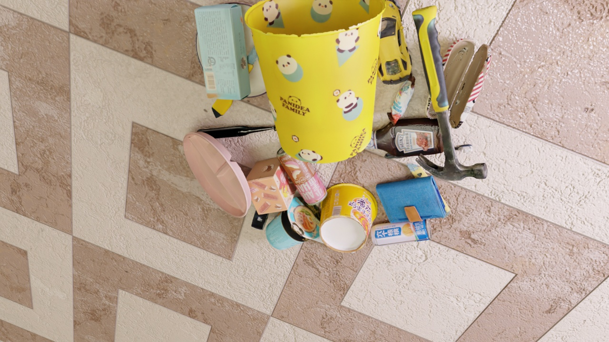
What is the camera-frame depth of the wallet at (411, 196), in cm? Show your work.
Edge pixels: (382, 205), (441, 196)
Physical size across the line of sight ≈ 13.3 cm
Size in pixels = √((441 - 382)² + (205 - 196)²) = 60 px
Focal length ≈ 440 px
Depth = focal length × physical size / size in pixels = 440 × 13.3 / 60 = 97.5 cm
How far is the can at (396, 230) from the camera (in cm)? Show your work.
Edge pixels: (370, 235), (429, 228)
Physical size across the line of sight ≈ 14.0 cm
Size in pixels = √((429 - 370)² + (235 - 228)²) = 59 px
Depth = focal length × physical size / size in pixels = 440 × 14.0 / 59 = 104.4 cm
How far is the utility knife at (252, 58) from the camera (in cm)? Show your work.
Edge pixels: (256, 54), (214, 115)
Physical size across the line of sight ≈ 15.2 cm
Size in pixels = √((256 - 214)² + (115 - 54)²) = 74 px
Depth = focal length × physical size / size in pixels = 440 × 15.2 / 74 = 90.4 cm
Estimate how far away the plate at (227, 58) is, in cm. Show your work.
Edge pixels: (219, 4), (236, 100)
Physical size across the line of sight ≈ 19.8 cm
Size in pixels = √((236 - 219)² + (100 - 4)²) = 97 px
Depth = focal length × physical size / size in pixels = 440 × 19.8 / 97 = 89.8 cm
